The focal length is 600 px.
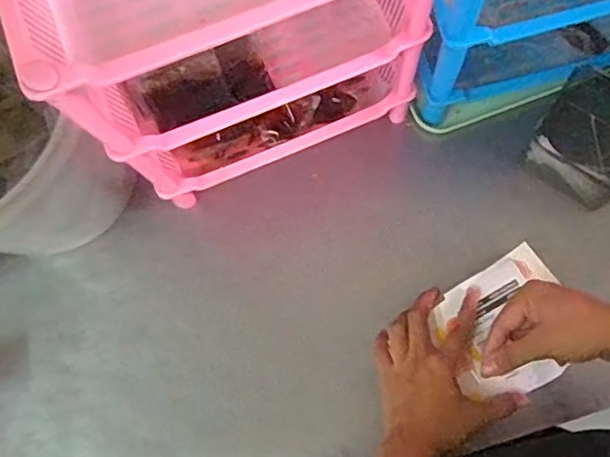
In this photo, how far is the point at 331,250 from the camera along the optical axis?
2.297 feet

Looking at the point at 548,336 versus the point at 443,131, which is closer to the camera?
the point at 548,336

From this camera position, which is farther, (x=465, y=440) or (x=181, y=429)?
(x=181, y=429)

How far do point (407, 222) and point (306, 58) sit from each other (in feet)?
0.778

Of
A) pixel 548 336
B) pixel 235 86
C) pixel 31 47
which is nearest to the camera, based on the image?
pixel 31 47

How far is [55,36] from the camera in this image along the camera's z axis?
0.429 m

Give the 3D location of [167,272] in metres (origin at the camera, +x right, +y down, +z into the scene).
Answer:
(-0.155, 0.047, 0.699)

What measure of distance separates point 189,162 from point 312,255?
0.595ft

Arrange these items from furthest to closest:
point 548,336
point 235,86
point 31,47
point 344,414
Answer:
1. point 344,414
2. point 235,86
3. point 548,336
4. point 31,47

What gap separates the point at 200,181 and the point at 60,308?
21.7 centimetres

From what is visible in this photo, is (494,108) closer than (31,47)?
No

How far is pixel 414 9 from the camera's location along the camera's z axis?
0.502m

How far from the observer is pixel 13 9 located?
1.287ft

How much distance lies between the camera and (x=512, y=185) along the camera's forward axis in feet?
2.257

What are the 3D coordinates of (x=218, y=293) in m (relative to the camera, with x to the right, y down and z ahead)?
(-0.096, 0.071, 0.695)

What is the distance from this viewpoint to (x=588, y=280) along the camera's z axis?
669mm

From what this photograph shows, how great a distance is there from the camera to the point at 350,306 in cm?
69.0

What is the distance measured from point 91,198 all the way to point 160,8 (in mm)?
231

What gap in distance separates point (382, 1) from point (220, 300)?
1.215 feet

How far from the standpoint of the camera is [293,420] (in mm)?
657

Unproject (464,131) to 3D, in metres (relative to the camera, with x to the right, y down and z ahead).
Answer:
(0.190, -0.115, 0.693)

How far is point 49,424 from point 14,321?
0.387 feet

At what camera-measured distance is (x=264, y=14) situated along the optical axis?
397 mm
